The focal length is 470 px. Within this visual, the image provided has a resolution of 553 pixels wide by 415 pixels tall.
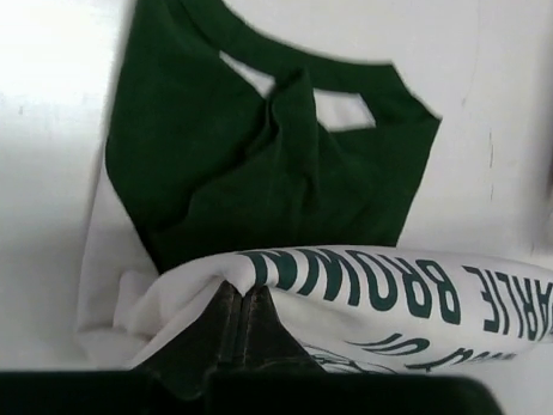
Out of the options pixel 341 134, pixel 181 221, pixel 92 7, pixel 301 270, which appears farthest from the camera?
pixel 341 134

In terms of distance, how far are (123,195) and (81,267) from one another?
0.05m

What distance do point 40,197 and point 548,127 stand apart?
0.47m

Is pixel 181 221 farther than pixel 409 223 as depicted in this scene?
No

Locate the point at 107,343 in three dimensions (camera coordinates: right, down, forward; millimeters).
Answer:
(-109, 88, 293)

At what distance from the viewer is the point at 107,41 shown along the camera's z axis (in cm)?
27.2

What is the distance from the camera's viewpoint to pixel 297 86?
330 millimetres

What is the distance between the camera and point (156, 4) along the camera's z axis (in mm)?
278

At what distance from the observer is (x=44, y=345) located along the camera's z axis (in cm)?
28.2

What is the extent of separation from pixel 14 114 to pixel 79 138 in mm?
35

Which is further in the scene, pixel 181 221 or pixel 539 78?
pixel 539 78

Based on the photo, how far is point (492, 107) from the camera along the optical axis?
44.2 cm

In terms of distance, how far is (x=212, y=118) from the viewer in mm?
307

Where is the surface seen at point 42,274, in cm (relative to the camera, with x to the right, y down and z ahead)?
(-14.0, 4.0, 27.5)

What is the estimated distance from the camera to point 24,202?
10.39 inches

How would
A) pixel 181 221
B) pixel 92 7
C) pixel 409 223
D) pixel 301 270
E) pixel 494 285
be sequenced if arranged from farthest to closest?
pixel 409 223 → pixel 181 221 → pixel 92 7 → pixel 494 285 → pixel 301 270

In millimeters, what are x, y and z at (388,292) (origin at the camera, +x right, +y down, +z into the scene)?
(40, 31, 168)

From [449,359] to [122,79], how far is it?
0.23 meters

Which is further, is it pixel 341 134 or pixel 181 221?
pixel 341 134

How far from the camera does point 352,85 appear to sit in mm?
358

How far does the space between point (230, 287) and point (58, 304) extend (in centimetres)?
19.5

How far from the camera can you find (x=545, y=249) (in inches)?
20.78

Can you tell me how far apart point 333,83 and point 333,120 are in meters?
0.03
